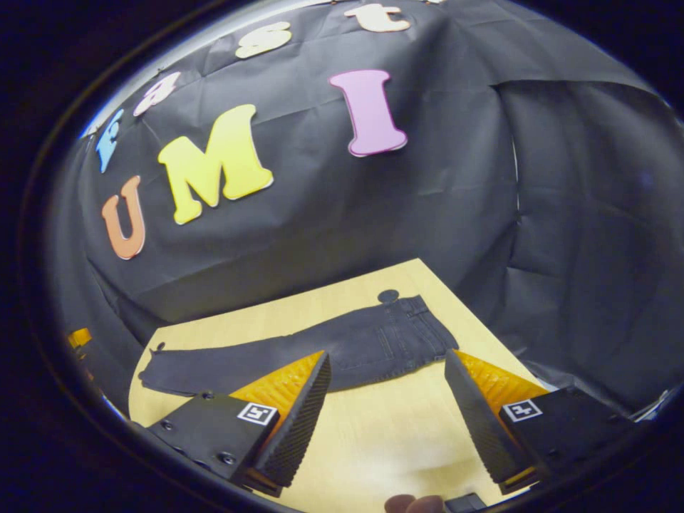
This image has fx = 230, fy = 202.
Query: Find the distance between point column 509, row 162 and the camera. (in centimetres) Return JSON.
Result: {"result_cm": 56.6}
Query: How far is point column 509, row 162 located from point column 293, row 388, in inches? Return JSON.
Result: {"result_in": 34.5}
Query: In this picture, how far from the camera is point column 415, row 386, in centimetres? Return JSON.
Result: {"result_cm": 29.4}
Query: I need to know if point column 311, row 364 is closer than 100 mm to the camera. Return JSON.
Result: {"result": false}
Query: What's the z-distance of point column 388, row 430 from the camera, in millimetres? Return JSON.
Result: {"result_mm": 233}
